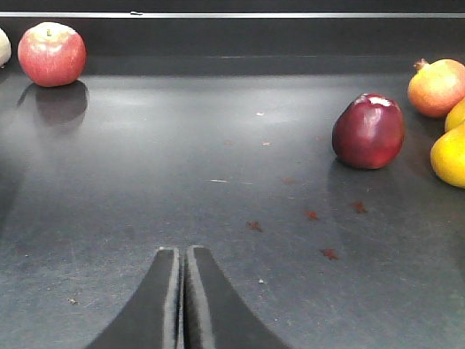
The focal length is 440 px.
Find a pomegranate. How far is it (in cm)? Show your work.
Position in the image: (438, 89)
Opposite edges: (436, 61), (436, 117)
Apparent size = 117 - 61 = 56 px
Real size: about 7.6 cm
Depth = focal length * real size / apparent size = 440 * 7.6 / 56 = 59.7 cm
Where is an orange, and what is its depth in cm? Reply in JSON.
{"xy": [449, 154], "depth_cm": 48.9}
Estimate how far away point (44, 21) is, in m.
0.761
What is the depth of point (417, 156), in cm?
56.4
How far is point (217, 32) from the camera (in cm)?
78.9
